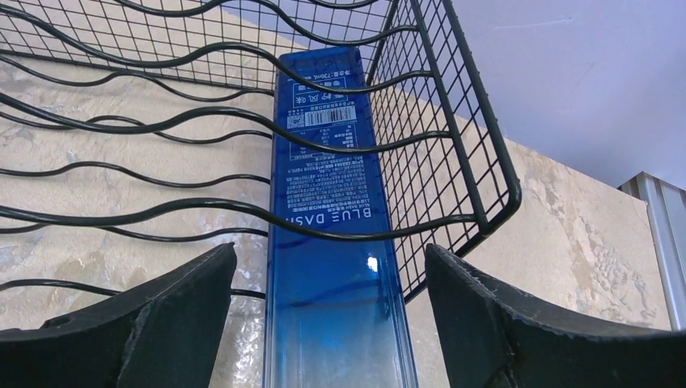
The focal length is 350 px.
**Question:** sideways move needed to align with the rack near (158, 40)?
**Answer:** 159 mm to the left.

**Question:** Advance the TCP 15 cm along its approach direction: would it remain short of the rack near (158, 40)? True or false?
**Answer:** True.

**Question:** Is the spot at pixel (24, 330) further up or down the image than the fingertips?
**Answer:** Down.

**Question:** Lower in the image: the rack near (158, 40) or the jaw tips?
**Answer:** The jaw tips.

